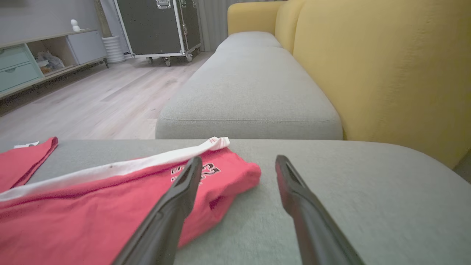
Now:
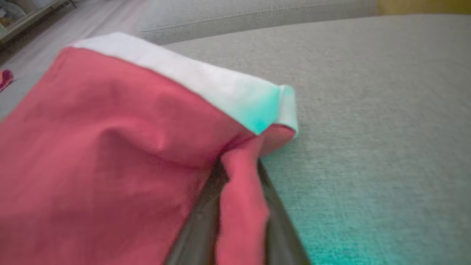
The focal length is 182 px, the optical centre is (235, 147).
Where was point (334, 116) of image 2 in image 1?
[278, 229]
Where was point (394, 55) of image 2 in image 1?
[326, 185]
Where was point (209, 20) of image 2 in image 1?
[216, 120]
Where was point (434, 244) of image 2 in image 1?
out of view
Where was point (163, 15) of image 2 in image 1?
[183, 110]
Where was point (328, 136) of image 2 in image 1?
[271, 244]
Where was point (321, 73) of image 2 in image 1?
[278, 194]
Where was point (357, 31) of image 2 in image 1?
[309, 160]
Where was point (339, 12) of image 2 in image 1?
[310, 127]
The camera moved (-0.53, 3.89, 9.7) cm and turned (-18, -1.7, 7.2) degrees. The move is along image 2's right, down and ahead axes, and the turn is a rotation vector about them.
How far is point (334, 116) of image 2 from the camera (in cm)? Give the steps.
In image 1: (278, 229)
Lens distortion: small
With the camera's turn undone = (278, 229) rotated by (18, 1.7, -7.2) degrees = (286, 162)
Parallax in x = 286 - 334 = -48 px
Pixels from centre = 286 - 235 = 51 px
Depth = (focal length × move right - pixels from centre × move ahead) / parallax = (182 × (-0.53) - 51 × 9.7) / (-48) = (-96.46 - 494.7) / (-48) = -591.16 / (-48) = 12.3 cm
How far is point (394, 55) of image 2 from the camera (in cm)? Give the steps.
In image 1: (326, 185)
Lens distortion: too large to triangulate
Depth by eye ≈ 15.6 cm
